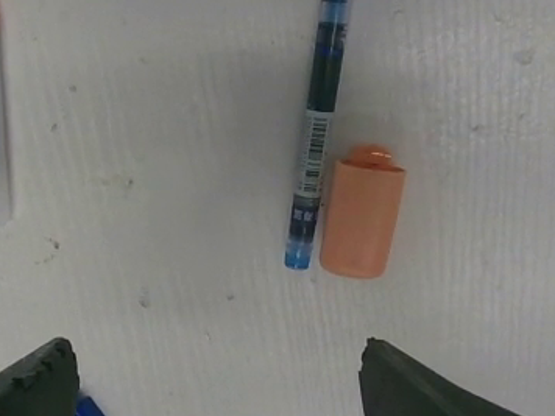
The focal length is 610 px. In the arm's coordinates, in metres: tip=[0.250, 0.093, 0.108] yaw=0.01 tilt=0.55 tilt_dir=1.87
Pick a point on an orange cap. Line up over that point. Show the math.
Orange cap: pixel (364, 208)
Where the gripper would land: (263, 246)
Offset right in the picture ≈ 0.036 m
Offset up in the picture ≈ 0.021 m
Picture right, in the arm's axes = (cos(yaw), sin(yaw)) = (cos(0.01), sin(0.01)) = (1.000, 0.010)
Picture up, in the arm's axes = (-sin(yaw), cos(yaw)) = (-0.010, 1.000)
Move = offset right × picture right + offset up × picture up = 0.036 × (1.000, 0.010) + 0.021 × (-0.010, 1.000) = (0.036, 0.021) m
New position = tip + move = (0.250, 0.093) + (0.036, 0.021) = (0.286, 0.114) m
Distance to move = √(0.036² + 0.021²) = 0.042 m
Already lined up (within 0.02 m)? 0.042 ≥ 0.02, so no
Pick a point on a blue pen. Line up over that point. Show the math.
Blue pen: pixel (335, 5)
Where the gripper would land: (263, 246)
Offset right in the picture ≈ 0.023 m
Offset up in the picture ≈ 0.084 m
Picture right, in the arm's axes = (cos(yaw), sin(yaw)) = (cos(0.01), sin(0.01)) = (1.000, 0.010)
Picture up, in the arm's axes = (-sin(yaw), cos(yaw)) = (-0.010, 1.000)
Move = offset right × picture right + offset up × picture up = 0.023 × (1.000, 0.010) + 0.084 × (-0.010, 1.000) = (0.022, 0.084) m
New position = tip + move = (0.250, 0.093) + (0.022, 0.084) = (0.272, 0.177) m
Distance to move = √(0.022² + 0.084²) = 0.087 m
Already lined up (within 0.02 m)? 0.087 ≥ 0.02, so no
